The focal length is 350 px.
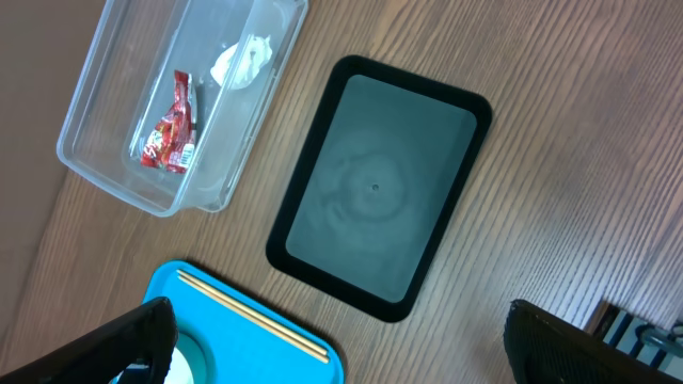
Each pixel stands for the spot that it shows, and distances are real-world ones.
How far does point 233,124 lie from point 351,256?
22.0cm

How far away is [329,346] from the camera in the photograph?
437 millimetres

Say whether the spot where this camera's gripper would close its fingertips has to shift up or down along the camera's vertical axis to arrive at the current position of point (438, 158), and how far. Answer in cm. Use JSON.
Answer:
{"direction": "up", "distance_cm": 7.3}

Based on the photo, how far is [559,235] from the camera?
38.4 cm

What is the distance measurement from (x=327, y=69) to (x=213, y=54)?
16.5 cm

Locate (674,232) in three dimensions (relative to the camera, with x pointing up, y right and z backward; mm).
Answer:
(-43, 352, -359)

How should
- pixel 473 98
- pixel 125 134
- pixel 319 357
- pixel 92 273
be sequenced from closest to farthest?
pixel 473 98
pixel 319 357
pixel 125 134
pixel 92 273

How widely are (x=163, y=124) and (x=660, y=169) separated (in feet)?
1.90

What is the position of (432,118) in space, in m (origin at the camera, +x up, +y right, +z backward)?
(0.086, 0.112, -0.413)

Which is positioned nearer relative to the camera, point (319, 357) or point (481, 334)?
point (481, 334)

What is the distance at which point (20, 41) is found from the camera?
42.4 centimetres

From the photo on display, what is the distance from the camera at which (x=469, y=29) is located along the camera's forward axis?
404 mm

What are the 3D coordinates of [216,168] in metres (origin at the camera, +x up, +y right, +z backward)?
(0.028, -0.152, -0.430)

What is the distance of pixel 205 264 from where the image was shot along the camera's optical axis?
489mm

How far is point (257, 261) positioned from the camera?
0.47 m

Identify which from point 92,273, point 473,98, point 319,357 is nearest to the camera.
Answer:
point 473,98

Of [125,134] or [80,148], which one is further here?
[125,134]

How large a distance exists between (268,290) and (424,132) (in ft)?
0.95

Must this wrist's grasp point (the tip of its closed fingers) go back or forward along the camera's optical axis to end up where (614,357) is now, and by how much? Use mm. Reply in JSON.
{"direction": "back", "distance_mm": 33}

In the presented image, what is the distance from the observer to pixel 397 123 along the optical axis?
1.387 feet

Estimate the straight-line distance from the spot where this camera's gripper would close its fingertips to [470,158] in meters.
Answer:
0.35

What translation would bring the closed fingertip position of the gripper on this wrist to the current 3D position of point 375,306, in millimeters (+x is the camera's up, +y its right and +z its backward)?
(-110, 46, -336)

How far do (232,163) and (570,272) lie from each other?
428 millimetres

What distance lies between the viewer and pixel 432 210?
0.41 meters

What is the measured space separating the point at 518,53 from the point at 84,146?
530mm

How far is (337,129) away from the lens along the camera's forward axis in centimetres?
44.0
